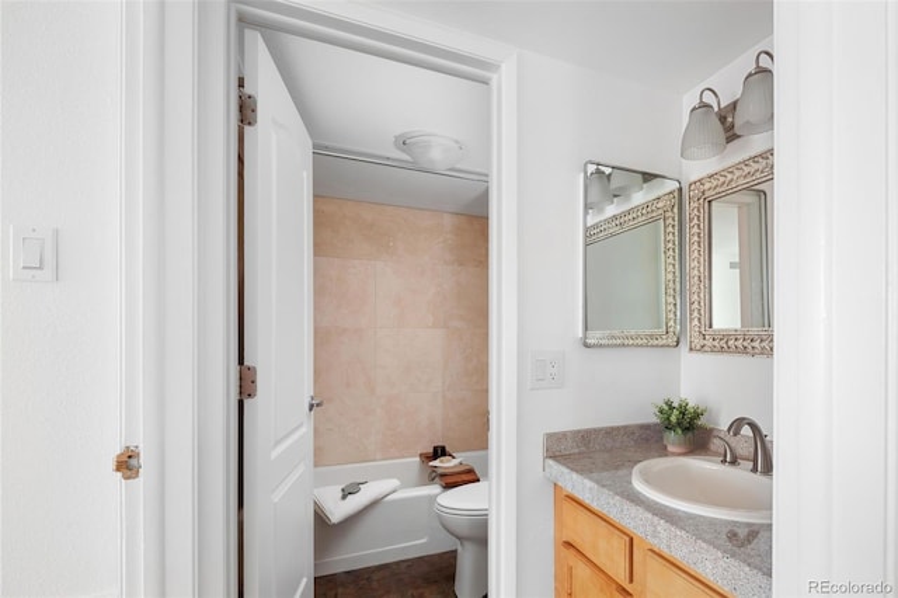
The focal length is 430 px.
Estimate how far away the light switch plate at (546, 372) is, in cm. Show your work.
Endpoints: (545, 350), (545, 389)
Physical span: about 11.9 cm
Span in pixels = 389 - 350 = 39 px
Distance from the camera = focal length * physical span / span in pixels = 430 * 11.9 / 39 = 131.2 cm
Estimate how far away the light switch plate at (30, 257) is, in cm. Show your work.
Endpoints: (33, 226), (33, 281)
Physical span: about 11.0 cm
Span in pixels = 281 - 226 = 55 px
Distance from the camera = focal length * physical span / span in pixels = 430 * 11.0 / 55 = 86.0 cm
